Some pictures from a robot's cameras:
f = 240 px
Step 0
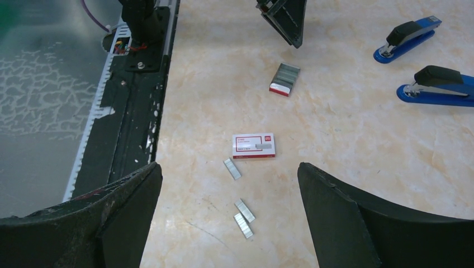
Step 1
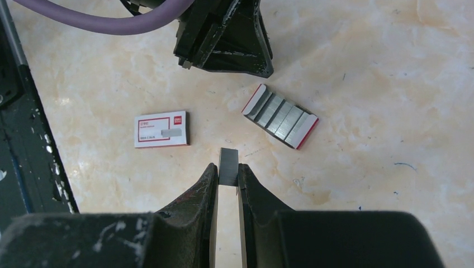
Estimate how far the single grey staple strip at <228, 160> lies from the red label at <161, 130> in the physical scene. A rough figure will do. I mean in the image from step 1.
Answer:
0.15 m
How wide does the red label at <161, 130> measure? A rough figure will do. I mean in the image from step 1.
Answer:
0.04 m
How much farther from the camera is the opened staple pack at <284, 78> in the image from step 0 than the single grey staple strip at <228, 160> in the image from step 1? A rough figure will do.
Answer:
0.30 m
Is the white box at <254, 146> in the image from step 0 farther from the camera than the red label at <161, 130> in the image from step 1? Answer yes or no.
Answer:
yes
